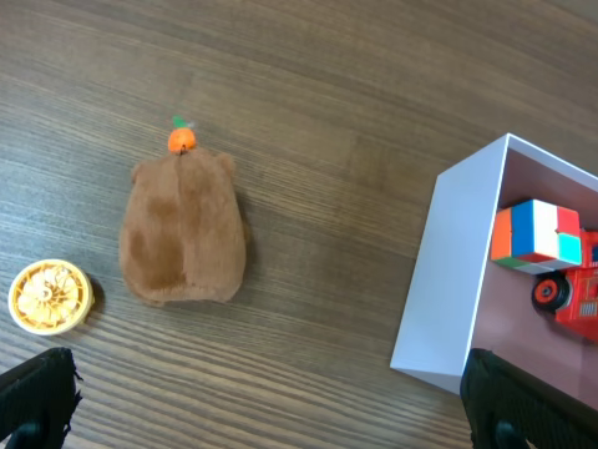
### In a left-right flipped copy of this picture, which side would the coloured cube at pixel (537, 226) be on relative to the brown plush toy, left or right?
left

### If paper is unrolled rightward across the image from beyond both, which of the brown plush toy or the red toy car vanishes under it first?
the brown plush toy

### Would pushing the red toy car toward the gripper mean moving it leftward in the camera's view?
yes

### Suppose a robot drags the coloured cube at pixel (537, 226) a little to the left. Relative to the image, is that away from the centre or toward the centre?
toward the centre

